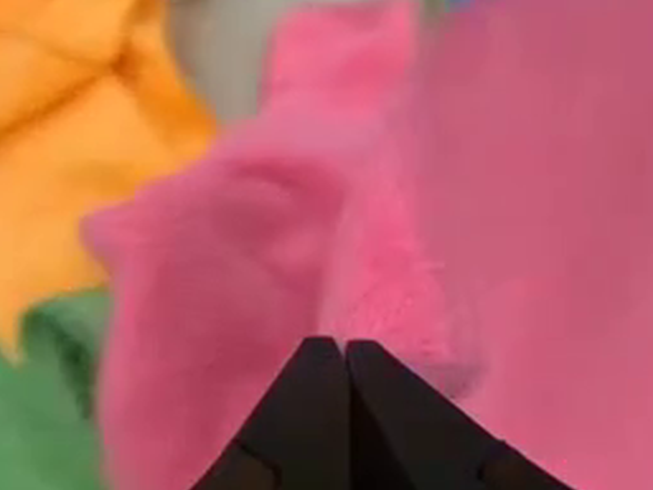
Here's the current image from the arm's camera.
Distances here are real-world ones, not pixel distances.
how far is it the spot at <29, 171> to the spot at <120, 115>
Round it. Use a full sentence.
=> The distance of the spot at <29, 171> from the spot at <120, 115> is about 2 inches.
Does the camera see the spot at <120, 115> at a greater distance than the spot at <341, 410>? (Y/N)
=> Y.
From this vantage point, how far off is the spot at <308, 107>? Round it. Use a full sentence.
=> From the look of it, the spot at <308, 107> is 15 inches from the camera.
